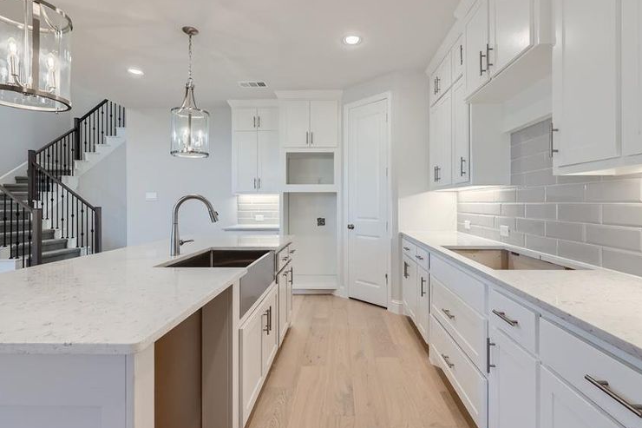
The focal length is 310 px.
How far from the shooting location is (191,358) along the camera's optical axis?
4.69 feet

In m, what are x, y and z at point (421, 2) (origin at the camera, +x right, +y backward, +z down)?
(0.77, -2.29, -1.63)

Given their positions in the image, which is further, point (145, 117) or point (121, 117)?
point (121, 117)

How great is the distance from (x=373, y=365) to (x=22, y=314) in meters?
2.16

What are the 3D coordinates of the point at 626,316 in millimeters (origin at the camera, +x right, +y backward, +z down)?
(874, -861, 290)

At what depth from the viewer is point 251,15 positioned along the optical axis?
2507mm

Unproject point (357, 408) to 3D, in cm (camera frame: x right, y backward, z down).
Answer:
(23, -197, 119)

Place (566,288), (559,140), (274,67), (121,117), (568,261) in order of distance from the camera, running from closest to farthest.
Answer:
(566,288) → (559,140) → (568,261) → (274,67) → (121,117)

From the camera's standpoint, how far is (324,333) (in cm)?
307

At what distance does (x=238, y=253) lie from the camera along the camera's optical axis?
2.51 metres

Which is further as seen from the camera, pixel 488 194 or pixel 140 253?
pixel 488 194

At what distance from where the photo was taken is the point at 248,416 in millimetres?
1763

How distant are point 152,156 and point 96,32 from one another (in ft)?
9.03

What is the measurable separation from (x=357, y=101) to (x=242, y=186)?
211cm

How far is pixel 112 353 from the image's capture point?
751 mm

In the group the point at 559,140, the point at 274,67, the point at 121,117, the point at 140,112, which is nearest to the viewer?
the point at 559,140

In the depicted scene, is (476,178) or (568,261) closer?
(568,261)

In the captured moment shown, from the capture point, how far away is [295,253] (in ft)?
15.2

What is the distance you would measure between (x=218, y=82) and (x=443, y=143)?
9.64ft

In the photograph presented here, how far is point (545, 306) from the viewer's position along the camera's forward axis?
1.01 meters

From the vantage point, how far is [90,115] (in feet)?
21.7

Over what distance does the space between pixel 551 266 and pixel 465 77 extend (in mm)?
1446

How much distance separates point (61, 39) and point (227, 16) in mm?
1442
